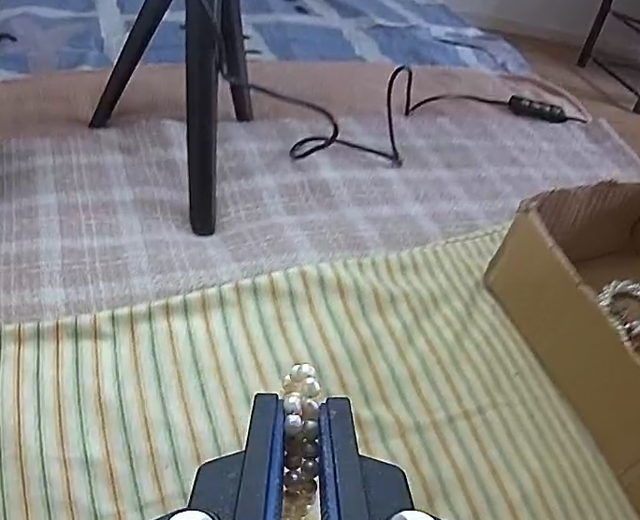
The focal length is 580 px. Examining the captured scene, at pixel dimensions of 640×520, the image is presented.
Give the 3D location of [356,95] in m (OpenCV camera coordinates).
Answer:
(0.033, -0.146, 0.500)

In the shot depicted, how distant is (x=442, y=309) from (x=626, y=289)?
0.477 feet

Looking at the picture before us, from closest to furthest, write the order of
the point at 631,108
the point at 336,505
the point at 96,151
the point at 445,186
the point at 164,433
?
the point at 336,505 → the point at 164,433 → the point at 96,151 → the point at 445,186 → the point at 631,108

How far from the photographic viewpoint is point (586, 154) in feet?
1.732

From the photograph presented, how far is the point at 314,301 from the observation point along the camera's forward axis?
1.003ft

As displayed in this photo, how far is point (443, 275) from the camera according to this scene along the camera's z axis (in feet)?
1.135

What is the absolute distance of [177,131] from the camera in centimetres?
40.0

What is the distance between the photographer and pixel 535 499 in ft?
0.803

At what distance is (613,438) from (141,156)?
13.30 inches

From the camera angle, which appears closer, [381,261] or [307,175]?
[381,261]

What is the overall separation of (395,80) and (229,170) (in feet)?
0.788

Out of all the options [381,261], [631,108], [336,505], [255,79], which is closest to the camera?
[336,505]

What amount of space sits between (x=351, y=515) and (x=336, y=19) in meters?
0.707

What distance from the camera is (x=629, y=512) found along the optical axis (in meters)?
0.246

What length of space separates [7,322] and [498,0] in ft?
6.553

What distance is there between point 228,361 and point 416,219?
179mm

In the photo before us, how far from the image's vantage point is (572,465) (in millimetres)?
262

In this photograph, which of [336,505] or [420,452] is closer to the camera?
[336,505]

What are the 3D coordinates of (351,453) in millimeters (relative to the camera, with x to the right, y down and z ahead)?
(6, 34, 99)

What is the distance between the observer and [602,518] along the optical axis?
242 mm

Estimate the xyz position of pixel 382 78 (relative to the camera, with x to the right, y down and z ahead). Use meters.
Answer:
(0.062, -0.178, 0.544)

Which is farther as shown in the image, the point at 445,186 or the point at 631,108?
the point at 631,108

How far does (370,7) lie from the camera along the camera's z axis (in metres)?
0.770
